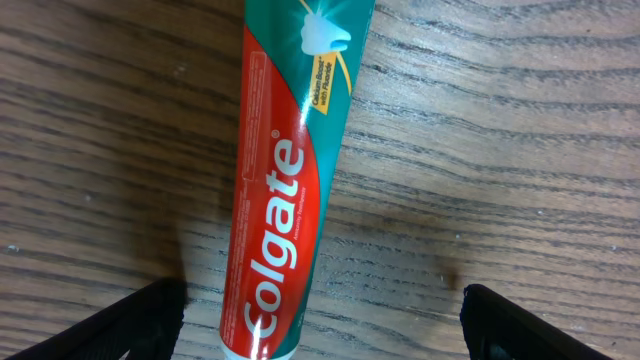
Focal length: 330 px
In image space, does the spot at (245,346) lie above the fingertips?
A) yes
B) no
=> B)
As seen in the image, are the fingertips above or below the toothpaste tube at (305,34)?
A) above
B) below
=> B)
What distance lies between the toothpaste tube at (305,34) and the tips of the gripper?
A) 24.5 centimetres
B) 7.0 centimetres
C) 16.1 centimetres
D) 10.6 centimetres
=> B)
